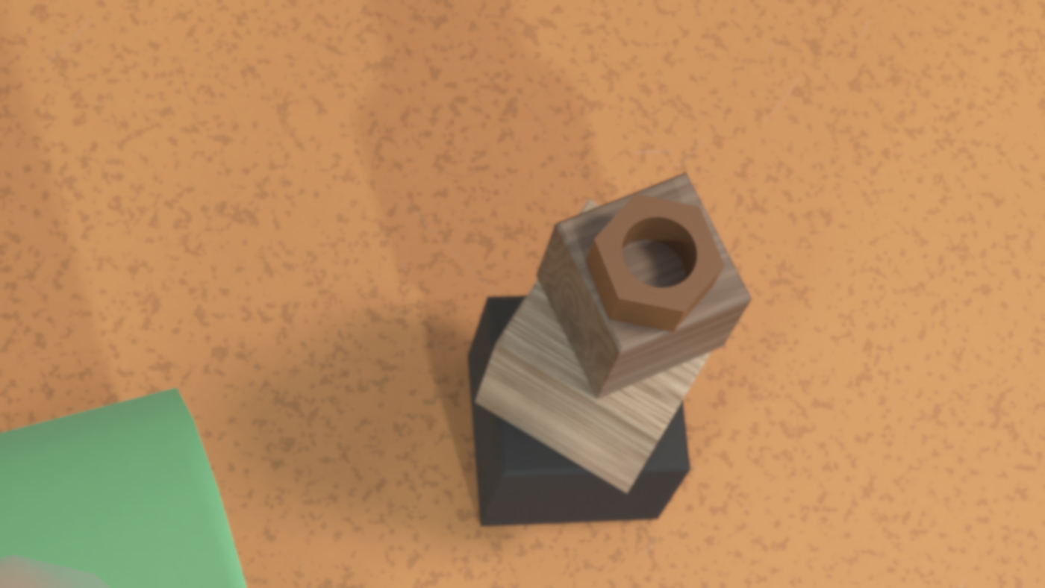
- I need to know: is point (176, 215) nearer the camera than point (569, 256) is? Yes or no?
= No
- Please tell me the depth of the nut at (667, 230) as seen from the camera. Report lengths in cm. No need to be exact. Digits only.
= 57
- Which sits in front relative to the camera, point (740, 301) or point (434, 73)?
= point (740, 301)
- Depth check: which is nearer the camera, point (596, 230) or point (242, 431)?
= point (596, 230)
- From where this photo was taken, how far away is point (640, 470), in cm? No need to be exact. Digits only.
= 64
